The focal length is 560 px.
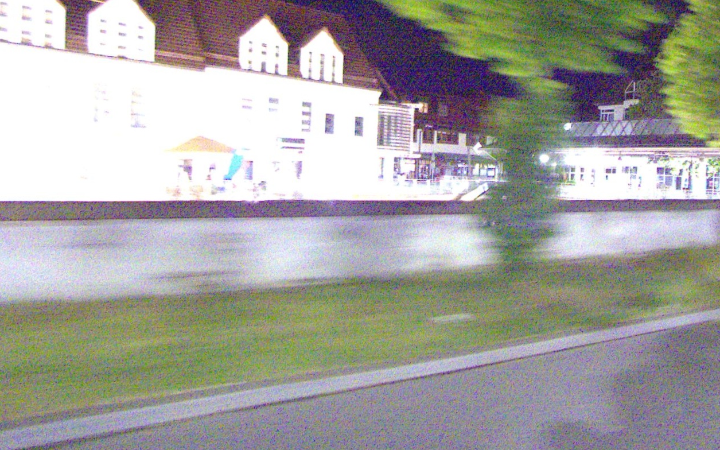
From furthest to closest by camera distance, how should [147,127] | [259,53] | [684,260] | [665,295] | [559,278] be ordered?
[259,53], [147,127], [684,260], [559,278], [665,295]

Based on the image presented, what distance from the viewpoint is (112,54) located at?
97.9 ft

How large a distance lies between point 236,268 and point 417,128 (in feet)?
211

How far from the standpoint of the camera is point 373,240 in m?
7.29

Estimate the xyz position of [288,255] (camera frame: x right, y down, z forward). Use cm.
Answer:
(-82, 33, 684)

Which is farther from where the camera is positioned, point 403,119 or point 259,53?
point 403,119

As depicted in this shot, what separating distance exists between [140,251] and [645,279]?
6.10 metres

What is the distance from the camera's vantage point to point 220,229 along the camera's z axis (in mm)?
6488

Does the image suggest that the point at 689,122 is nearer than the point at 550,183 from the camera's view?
No

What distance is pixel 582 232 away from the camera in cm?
902

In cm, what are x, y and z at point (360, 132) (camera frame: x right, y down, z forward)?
(7, -629, 3970)

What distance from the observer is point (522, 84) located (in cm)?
621

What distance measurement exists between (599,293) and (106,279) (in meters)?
5.39

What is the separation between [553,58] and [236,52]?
3189 cm

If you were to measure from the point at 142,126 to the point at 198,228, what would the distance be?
2687cm

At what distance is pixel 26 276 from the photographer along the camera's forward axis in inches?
229

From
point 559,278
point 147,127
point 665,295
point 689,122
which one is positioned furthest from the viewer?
point 147,127

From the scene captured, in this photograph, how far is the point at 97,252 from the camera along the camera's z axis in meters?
6.03

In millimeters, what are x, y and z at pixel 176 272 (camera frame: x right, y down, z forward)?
(-1930, 479, 6344)

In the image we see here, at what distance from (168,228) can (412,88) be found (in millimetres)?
68823

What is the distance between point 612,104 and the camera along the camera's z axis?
232 ft

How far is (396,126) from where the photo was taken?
40.7 meters

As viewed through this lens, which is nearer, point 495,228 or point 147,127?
point 495,228
